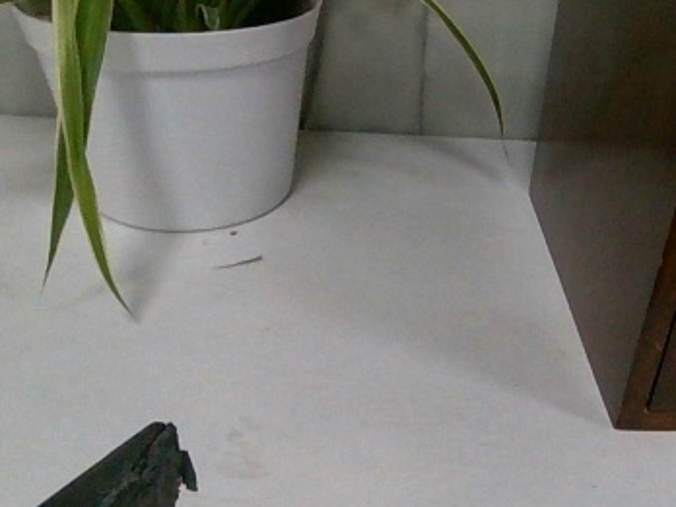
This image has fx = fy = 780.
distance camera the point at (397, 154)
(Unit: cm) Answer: It's about 63.1 centimetres away.
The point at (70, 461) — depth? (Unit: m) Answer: 0.338 metres from the camera.
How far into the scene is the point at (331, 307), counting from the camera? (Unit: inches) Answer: Approximately 17.3 inches.
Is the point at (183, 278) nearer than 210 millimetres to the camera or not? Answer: no
